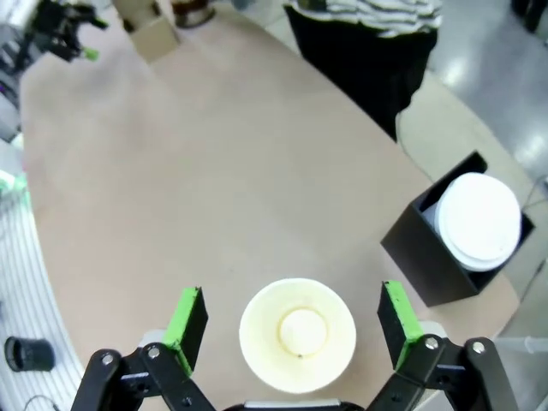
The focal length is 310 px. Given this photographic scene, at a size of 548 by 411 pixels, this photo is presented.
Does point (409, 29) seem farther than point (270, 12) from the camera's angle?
No

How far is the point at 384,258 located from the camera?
1.304 ft

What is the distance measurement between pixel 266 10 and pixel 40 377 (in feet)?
7.858

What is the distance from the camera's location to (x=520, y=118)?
4.902 ft

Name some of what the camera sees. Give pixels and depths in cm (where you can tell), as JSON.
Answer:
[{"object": "black box", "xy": [419, 249], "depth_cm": 30.3}, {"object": "cup", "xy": [297, 334]}]

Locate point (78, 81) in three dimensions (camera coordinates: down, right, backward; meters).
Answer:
(-0.316, -0.475, -0.609)

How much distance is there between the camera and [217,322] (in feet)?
1.279

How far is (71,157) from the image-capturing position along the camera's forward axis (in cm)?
52.1

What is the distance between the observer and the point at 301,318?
0.262 m

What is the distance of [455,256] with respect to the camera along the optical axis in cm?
25.2

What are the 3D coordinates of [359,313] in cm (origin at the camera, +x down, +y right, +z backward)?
(13.0, 10.9, -37.6)

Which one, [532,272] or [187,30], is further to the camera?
[532,272]

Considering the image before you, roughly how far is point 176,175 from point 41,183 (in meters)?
0.323

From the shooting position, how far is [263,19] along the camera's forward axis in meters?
1.904

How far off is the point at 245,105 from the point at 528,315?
1551 mm

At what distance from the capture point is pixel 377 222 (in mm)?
415

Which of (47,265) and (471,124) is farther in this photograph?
(471,124)

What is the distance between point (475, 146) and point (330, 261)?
60.95 inches
